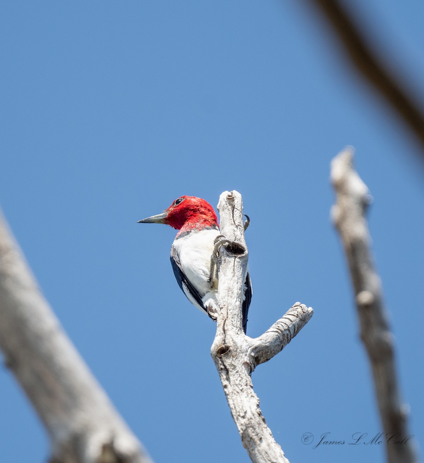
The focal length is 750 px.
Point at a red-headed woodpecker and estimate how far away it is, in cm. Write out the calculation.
Position in the image: (196, 253)
Endpoints: (177, 199), (244, 332)
Span in the image = sqrt((244 - 177)**2 + (332 - 199)**2) = 149 px
Physical span ~ 16.5 cm
Depth = focal length * physical span / span in the image = 750 * 16.5 / 149 = 83.1 cm
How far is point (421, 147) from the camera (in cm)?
34.6
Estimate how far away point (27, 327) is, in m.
0.40
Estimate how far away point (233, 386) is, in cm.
60.3
